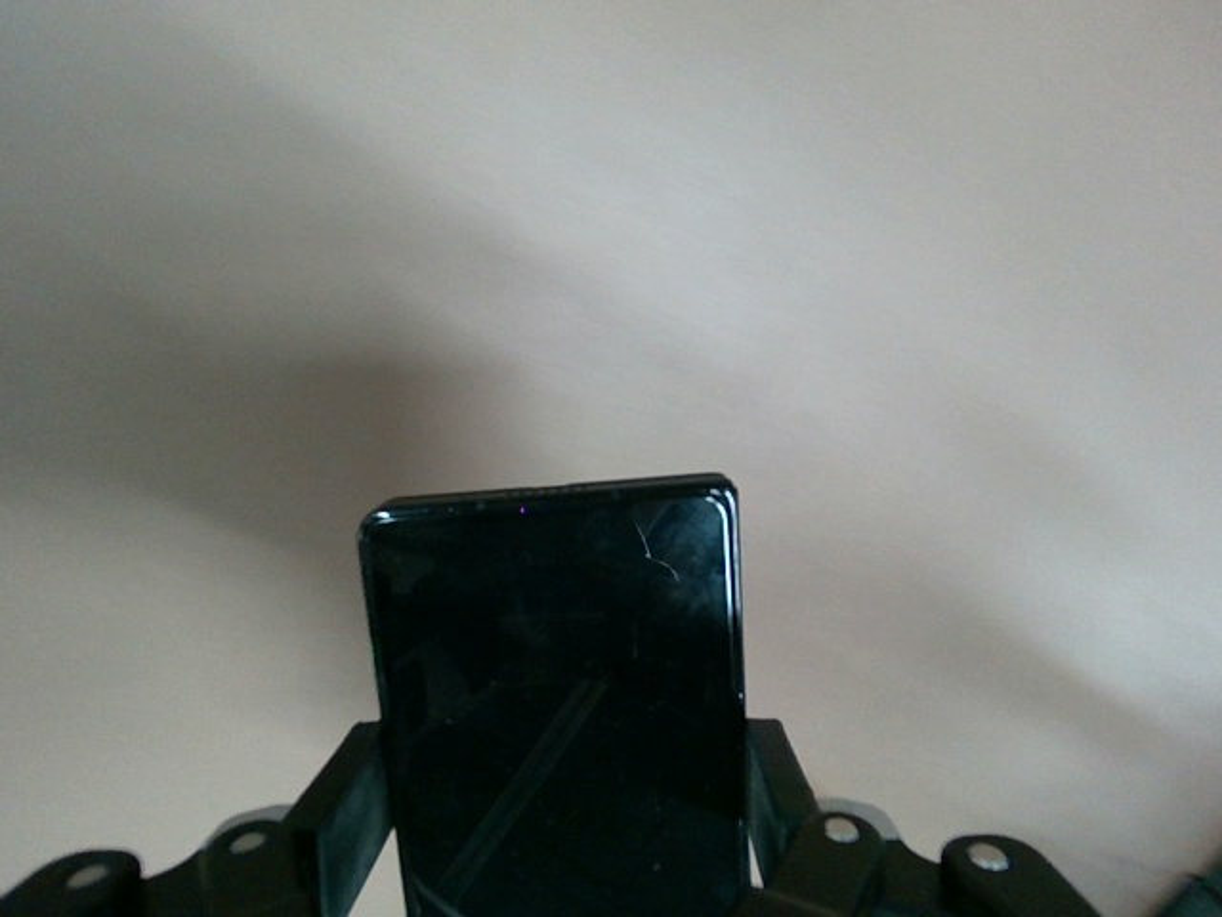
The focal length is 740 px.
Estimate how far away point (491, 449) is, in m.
0.279
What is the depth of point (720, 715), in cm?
14.3
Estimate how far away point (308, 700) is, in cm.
29.5
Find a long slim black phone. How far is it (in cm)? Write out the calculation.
Position in the image: (558, 625)
Edges: (382, 708), (741, 694)
Size in the image = √((741 - 382)² + (708 - 694)²) = 359 px
True size ≈ 6.9 cm
Depth = focal length · true size / size in the image = 740 · 6.9 / 359 = 14.2 cm
